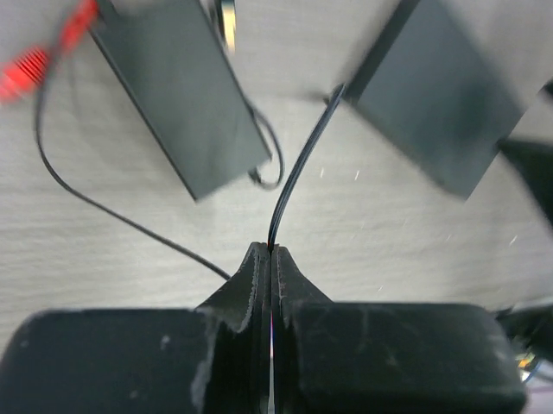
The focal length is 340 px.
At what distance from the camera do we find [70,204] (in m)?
0.21

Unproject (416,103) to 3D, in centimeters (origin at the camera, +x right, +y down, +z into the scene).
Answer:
(10.7, -8.1, 26.0)

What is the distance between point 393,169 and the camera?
30.3cm

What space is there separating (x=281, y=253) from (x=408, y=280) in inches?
10.70

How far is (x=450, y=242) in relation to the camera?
1.185 ft

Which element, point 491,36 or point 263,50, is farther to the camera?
point 491,36

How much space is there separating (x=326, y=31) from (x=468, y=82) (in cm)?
12.8

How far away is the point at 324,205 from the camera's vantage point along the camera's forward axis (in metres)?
0.29

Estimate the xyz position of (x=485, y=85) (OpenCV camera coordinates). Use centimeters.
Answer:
(17.4, -10.4, 28.2)

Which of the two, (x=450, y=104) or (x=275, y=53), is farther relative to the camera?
(x=450, y=104)

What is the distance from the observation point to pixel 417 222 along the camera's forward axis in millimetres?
333

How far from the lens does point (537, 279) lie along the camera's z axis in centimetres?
44.8

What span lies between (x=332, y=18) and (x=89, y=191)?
204 mm

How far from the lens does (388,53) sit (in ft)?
0.78

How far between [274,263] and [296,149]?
16.2cm

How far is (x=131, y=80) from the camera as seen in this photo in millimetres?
174

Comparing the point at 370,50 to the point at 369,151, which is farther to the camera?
the point at 369,151

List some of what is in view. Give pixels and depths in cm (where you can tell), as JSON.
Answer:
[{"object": "black adapter brick", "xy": [177, 96], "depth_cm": 18.2}, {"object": "thin black cord", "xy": [298, 168]}]
